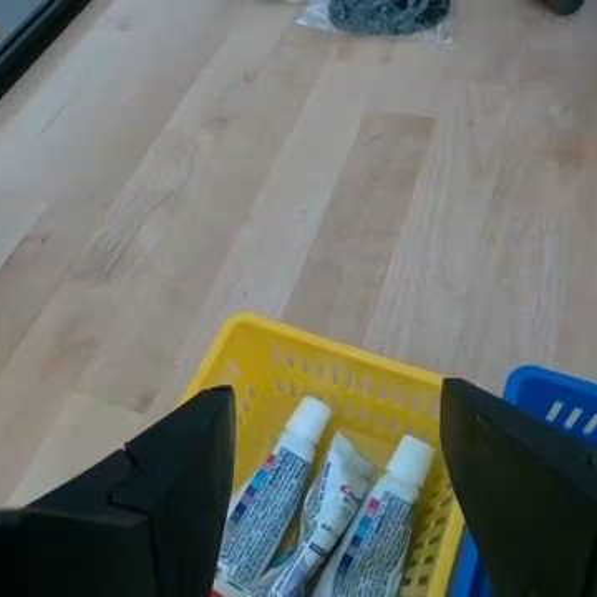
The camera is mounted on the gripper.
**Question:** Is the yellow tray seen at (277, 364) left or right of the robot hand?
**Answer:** left

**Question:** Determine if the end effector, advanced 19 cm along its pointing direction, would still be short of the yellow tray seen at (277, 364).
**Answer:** no

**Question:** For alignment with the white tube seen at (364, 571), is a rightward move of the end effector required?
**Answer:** yes

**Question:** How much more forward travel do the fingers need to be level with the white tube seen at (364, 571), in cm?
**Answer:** 6.6 cm

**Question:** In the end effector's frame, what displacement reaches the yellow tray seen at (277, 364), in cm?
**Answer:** left 1.4 cm / down 5.5 cm / forward 12.8 cm

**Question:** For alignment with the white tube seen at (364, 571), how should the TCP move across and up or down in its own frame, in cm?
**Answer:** right 2.1 cm / down 11.6 cm

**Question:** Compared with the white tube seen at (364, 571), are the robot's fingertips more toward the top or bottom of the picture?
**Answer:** top

